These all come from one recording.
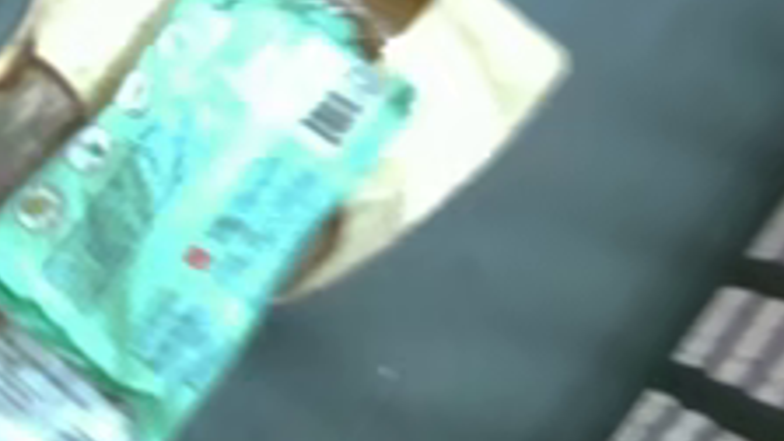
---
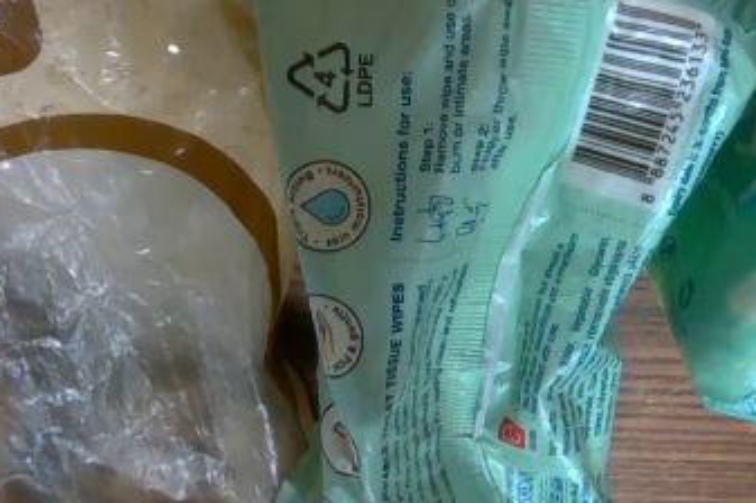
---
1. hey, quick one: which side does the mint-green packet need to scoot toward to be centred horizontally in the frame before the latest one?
right
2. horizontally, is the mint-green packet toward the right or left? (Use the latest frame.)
right
